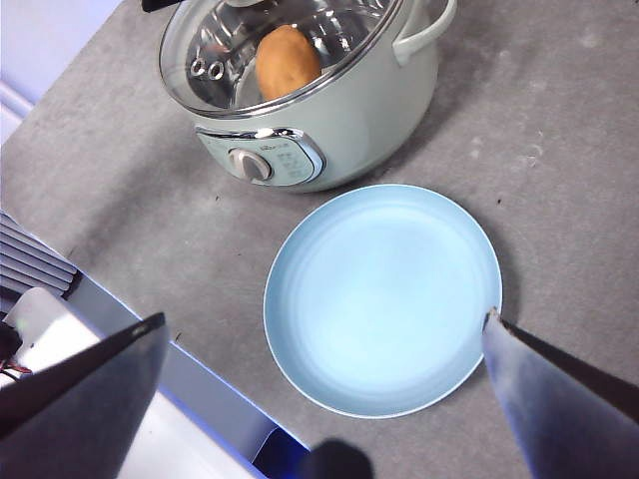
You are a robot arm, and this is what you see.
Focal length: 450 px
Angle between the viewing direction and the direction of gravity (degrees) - 34°
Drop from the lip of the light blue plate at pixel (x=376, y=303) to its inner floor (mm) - 18 mm
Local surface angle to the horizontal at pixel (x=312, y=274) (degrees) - 8°
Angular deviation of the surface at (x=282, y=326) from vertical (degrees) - 57°
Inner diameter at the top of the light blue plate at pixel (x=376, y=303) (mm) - 191 mm
